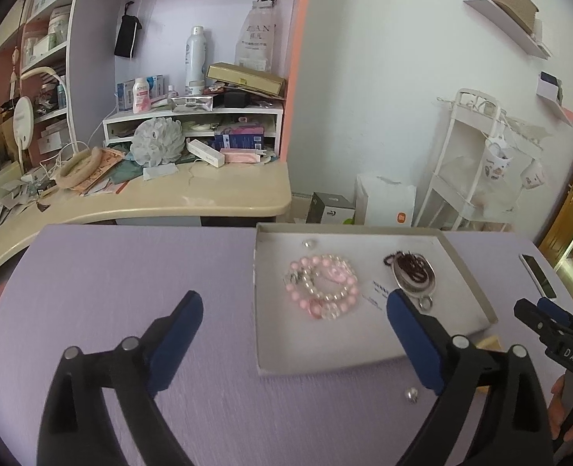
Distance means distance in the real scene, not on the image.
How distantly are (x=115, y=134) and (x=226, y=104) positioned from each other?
0.350 metres

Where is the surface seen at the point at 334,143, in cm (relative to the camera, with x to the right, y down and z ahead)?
(16.5, -30.7, 77.7)

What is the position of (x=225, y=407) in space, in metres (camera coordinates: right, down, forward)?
(-0.053, 0.146, 0.157)

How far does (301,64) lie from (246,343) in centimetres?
73.1

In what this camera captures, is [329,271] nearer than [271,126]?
Yes

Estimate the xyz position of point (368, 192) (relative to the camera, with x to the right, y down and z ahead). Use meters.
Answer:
(0.297, -0.147, 0.827)

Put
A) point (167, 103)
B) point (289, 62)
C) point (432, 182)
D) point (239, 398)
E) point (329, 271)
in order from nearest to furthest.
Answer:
point (239, 398) → point (329, 271) → point (289, 62) → point (167, 103) → point (432, 182)

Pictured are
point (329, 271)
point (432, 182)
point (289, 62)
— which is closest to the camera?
point (329, 271)

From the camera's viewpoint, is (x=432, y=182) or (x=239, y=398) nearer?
(x=239, y=398)

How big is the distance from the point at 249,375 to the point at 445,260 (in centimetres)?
32.4

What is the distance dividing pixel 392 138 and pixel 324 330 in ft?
2.535

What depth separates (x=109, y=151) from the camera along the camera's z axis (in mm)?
476

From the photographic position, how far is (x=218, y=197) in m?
0.410

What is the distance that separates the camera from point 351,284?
10.61 inches

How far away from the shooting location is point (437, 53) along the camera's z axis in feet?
1.732

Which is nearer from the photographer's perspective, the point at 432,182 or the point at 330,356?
the point at 330,356

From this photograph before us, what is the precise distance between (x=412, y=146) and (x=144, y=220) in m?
0.886

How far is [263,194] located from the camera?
0.432 meters

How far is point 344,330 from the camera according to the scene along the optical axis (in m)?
0.228

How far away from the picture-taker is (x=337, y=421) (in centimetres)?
15.4

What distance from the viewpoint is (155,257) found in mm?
276

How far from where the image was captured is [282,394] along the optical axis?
173mm

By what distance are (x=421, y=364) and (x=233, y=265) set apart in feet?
0.798
